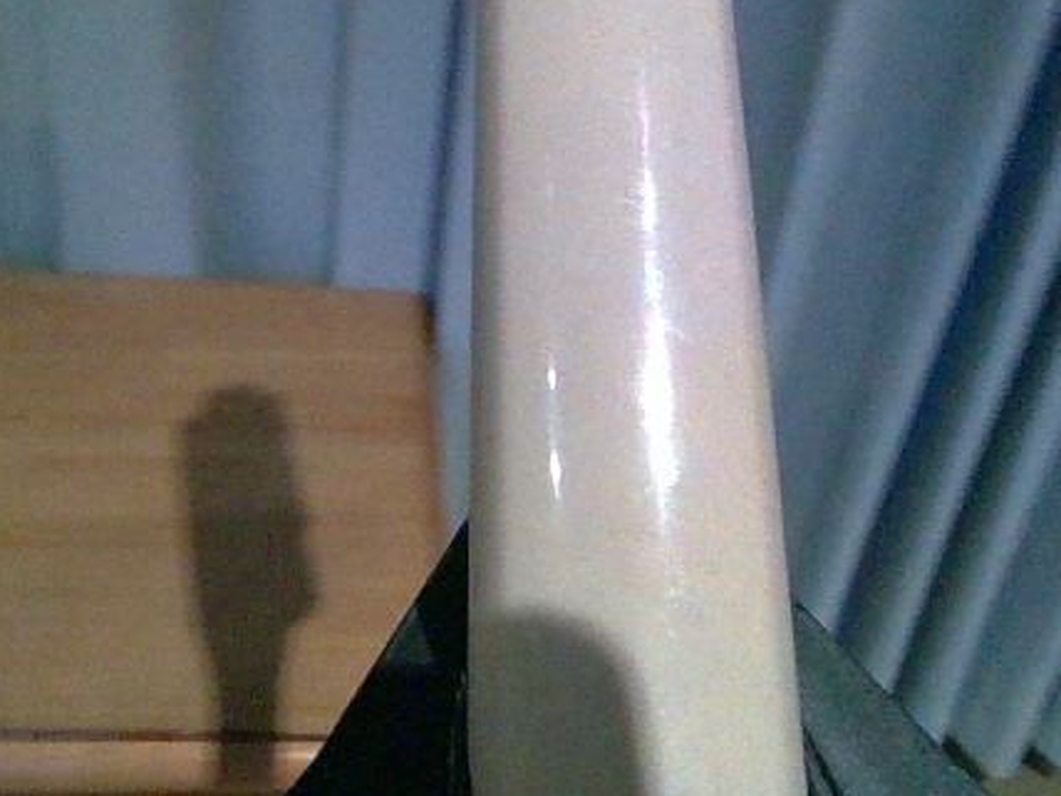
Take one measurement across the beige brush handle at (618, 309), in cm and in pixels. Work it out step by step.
Real size ≈ 2.3 cm
Edge pixels: (474, 316), (758, 303)
Size in the image = √((758 − 474)² + (316 − 303)²) = 284 px
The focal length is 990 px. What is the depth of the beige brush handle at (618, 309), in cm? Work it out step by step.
Depth = focal length × real size ÷ size in the image = 990 × 2.3 ÷ 284 = 8.0 cm
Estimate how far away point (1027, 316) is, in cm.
74.0
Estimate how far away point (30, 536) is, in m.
0.461
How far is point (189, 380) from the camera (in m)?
0.595
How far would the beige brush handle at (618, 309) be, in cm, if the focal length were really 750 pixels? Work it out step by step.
Depth = focal length × real size ÷ size in the image = 750 × 2.3 ÷ 284 = 6.1 cm
